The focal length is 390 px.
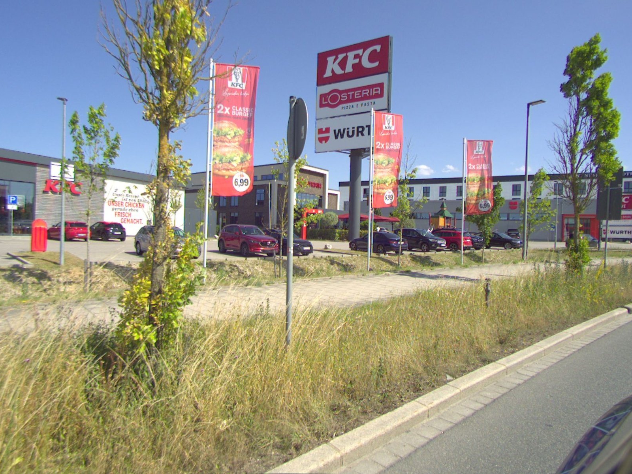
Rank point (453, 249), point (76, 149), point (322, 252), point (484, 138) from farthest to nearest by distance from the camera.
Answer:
point (453, 249)
point (322, 252)
point (484, 138)
point (76, 149)

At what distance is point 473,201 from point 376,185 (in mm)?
7548

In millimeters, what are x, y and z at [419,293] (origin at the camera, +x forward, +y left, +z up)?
(8591, -2195, -1164)

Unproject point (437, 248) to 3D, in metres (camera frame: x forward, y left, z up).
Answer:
(29.12, -8.73, -0.80)

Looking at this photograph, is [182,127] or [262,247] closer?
[182,127]

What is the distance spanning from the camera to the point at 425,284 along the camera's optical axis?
33.9 feet

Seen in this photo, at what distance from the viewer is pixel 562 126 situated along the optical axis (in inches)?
447

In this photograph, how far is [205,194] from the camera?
38.8 feet

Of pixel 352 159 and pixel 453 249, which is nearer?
pixel 453 249

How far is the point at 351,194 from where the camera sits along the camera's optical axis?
137ft

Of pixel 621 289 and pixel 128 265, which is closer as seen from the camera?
pixel 621 289

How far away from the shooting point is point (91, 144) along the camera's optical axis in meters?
10.7

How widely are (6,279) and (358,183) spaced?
33.7 meters

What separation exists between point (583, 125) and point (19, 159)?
3462cm

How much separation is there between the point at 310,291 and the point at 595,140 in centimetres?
868

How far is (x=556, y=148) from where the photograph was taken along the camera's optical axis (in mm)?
10898

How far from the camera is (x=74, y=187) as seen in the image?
31.9 metres

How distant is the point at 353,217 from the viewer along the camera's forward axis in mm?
41615

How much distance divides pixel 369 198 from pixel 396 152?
7.55 feet

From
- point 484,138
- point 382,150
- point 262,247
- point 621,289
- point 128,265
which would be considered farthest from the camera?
point 484,138

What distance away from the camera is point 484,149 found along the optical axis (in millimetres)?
21833

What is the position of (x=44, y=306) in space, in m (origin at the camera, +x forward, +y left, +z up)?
(6.08, 4.41, -1.08)

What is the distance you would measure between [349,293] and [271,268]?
1001cm
